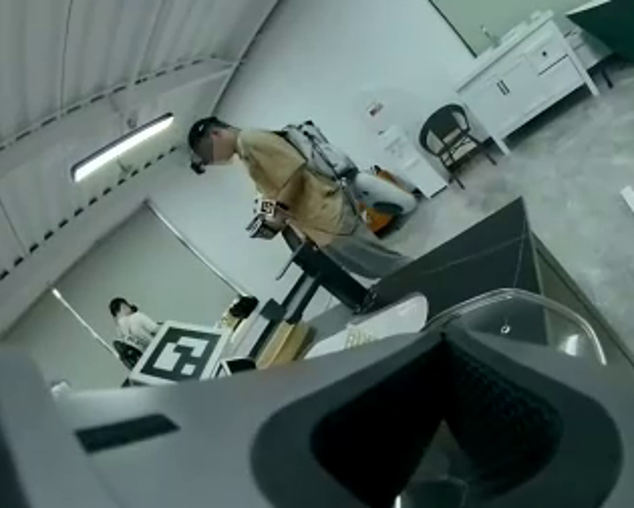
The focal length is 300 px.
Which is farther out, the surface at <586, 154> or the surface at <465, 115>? The surface at <465, 115>
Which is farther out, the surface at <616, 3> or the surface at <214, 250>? The surface at <214, 250>
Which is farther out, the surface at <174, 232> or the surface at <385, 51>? The surface at <174, 232>
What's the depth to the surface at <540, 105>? Roughly 1.73 metres
